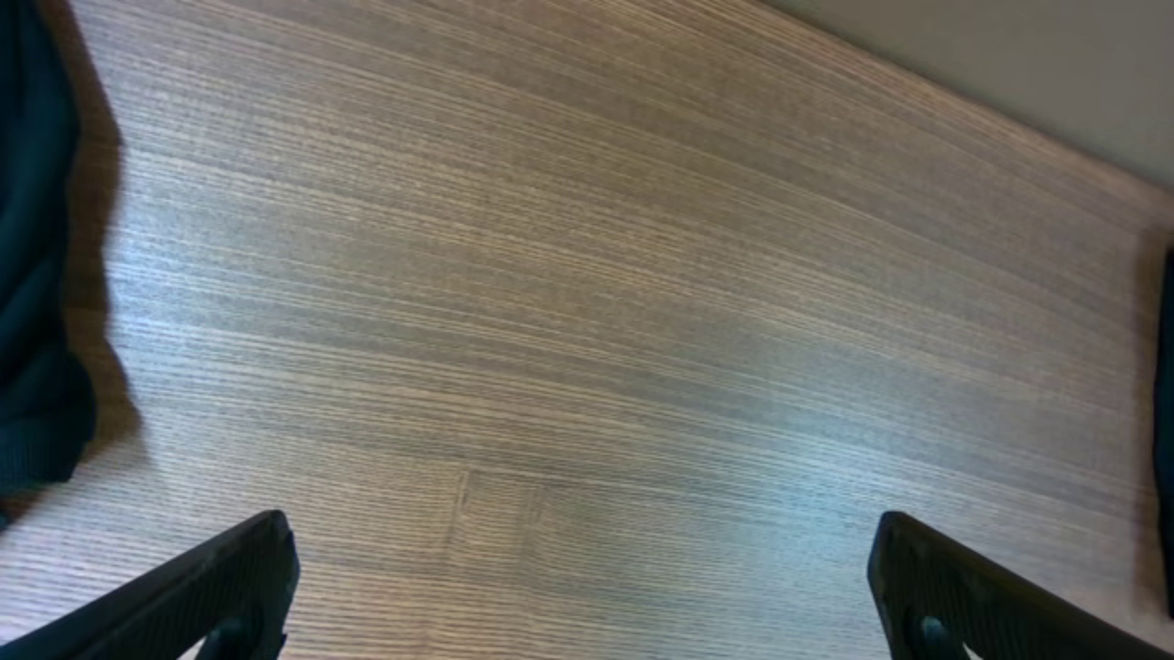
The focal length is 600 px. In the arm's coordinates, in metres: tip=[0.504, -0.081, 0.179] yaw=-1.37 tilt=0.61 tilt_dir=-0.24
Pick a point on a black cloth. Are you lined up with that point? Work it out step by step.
Black cloth: pixel (46, 393)
Spot straight below the gripper: (469, 436)
Gap right in the picture ~ -0.151 m
Gap up in the picture ~ 0.019 m
Picture right, in the arm's axes = (cos(yaw), sin(yaw)) = (cos(-1.37), sin(-1.37)) = (0.199, -0.980)
Picture up, in the arm's axes = (-sin(yaw), cos(yaw)) = (0.980, 0.199)
Move = gap right * picture right + gap up * picture up = -0.151 * (0.199, -0.980) + 0.019 * (0.980, 0.199) = (-0.011, 0.152) m
Target = tip + move = (0.504, -0.081) + (-0.011, 0.152) = (0.493, 0.071) m
Length of the move = sqrt((-0.011)**2 + 0.152**2) = 0.152 m
Lined up (within 0.02 m)? 0.152 >= 0.02, so no
